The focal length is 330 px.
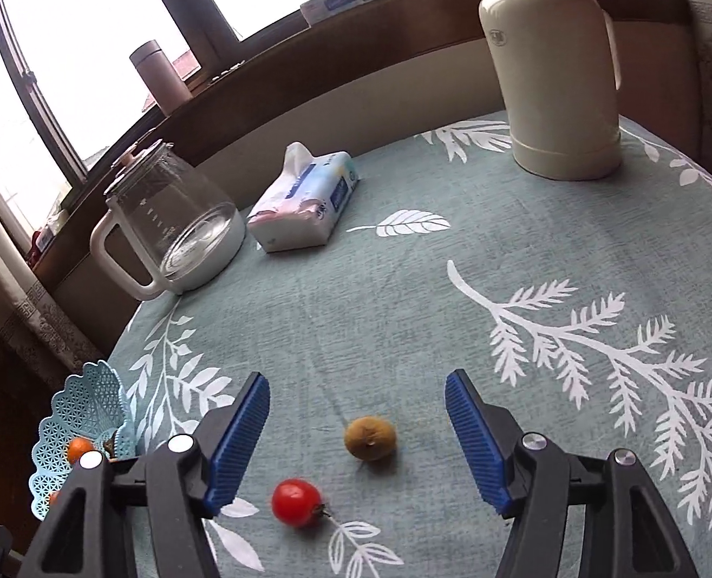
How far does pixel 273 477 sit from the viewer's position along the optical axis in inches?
7.37

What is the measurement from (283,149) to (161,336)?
0.370m

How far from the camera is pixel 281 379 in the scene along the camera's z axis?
0.796 feet

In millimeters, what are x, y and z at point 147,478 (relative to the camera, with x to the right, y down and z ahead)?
(-48, 43, 56)

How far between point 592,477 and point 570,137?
0.284 meters

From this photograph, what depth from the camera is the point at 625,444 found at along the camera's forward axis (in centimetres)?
11.1

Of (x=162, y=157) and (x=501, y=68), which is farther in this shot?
(x=162, y=157)

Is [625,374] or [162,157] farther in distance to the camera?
[162,157]

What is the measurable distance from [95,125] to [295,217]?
771mm

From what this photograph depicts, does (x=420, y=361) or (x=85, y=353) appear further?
(x=85, y=353)

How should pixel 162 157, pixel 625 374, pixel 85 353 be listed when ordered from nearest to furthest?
pixel 625 374, pixel 162 157, pixel 85 353

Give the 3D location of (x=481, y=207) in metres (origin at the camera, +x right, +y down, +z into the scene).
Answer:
(0.110, -0.072, 0.274)

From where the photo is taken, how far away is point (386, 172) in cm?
39.9

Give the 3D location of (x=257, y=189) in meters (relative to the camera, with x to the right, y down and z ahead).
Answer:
(-0.184, -0.186, 0.587)

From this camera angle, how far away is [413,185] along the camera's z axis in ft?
1.154

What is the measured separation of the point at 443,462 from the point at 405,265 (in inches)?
6.12

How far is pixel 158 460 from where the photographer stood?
0.206 feet

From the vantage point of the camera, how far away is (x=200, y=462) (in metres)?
0.067

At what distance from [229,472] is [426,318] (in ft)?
0.573

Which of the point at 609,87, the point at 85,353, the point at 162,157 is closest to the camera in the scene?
the point at 609,87

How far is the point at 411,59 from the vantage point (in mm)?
436

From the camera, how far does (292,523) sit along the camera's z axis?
0.483 ft

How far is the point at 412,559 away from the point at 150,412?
0.936ft
